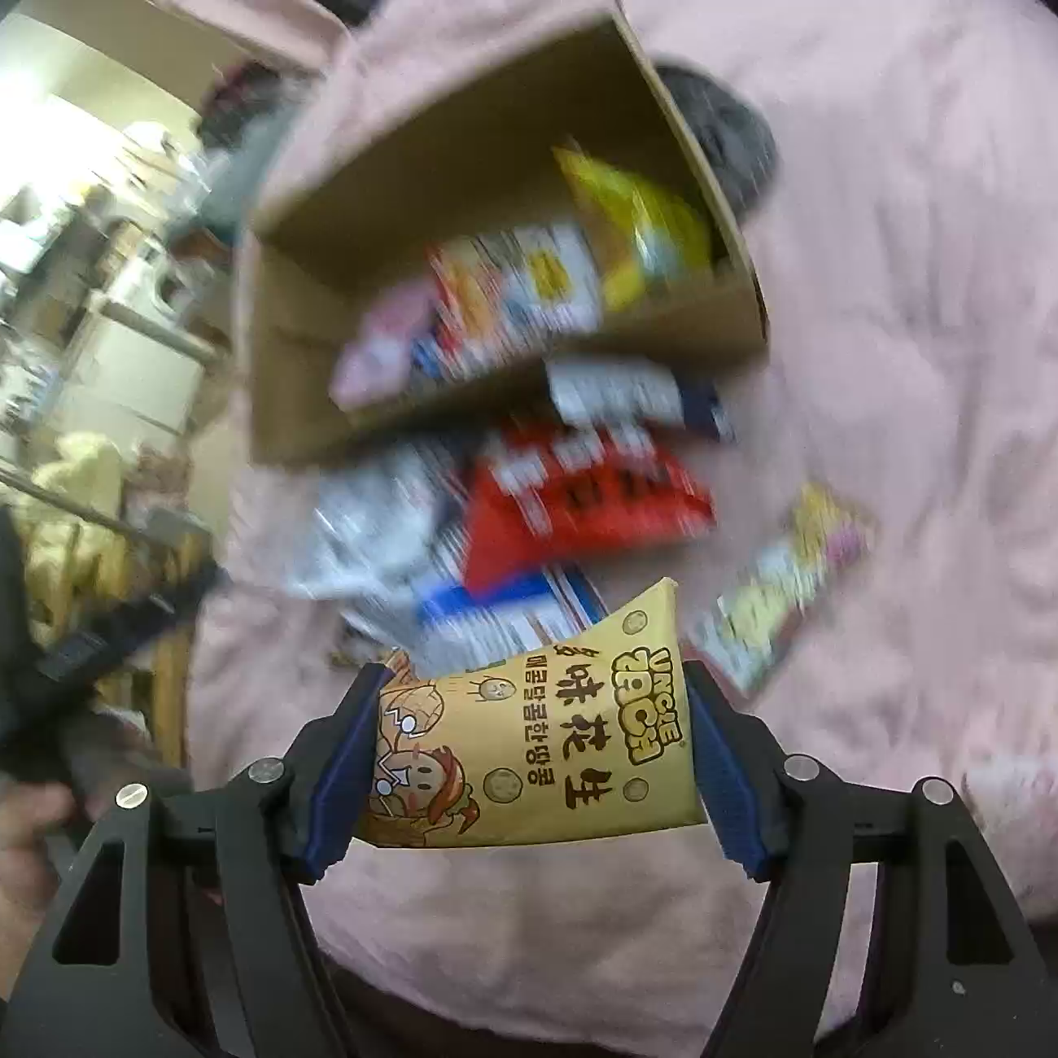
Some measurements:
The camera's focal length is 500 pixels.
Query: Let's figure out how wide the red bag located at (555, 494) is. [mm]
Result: 54 millimeters
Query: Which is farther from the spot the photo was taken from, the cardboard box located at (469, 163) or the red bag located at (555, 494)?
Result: the cardboard box
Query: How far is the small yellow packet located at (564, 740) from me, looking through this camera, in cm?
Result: 9 centimeters
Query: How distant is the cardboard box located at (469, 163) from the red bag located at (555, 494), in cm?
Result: 24 centimeters
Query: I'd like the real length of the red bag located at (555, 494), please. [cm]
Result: 9 centimeters
